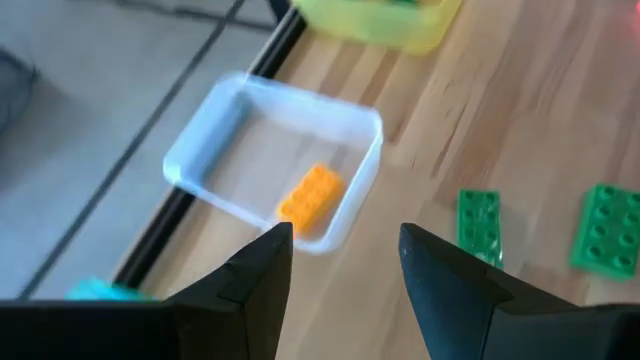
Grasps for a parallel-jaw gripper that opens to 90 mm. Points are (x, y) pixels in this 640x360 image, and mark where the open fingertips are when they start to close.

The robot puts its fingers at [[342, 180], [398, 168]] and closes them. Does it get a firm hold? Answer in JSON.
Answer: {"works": false, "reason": "off_balance"}

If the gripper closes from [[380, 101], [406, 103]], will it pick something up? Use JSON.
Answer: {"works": false, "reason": "misses"}

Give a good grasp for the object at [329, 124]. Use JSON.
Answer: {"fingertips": [[344, 165], [396, 184]]}

